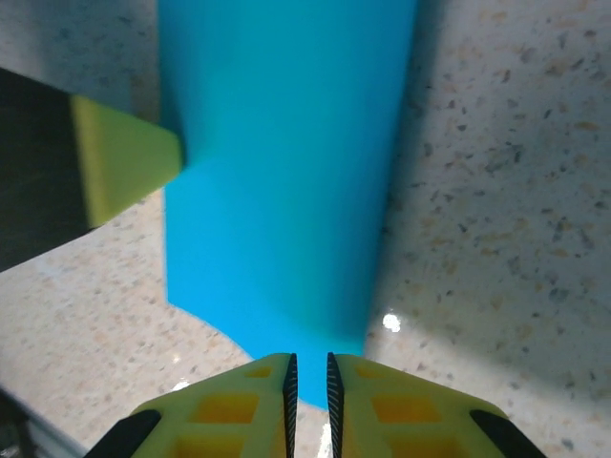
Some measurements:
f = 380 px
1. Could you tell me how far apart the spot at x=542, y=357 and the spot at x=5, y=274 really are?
12.1 inches
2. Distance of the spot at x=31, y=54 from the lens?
6.6 inches
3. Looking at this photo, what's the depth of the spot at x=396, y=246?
4.0 inches
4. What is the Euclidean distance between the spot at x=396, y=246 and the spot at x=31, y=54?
7.2 inches
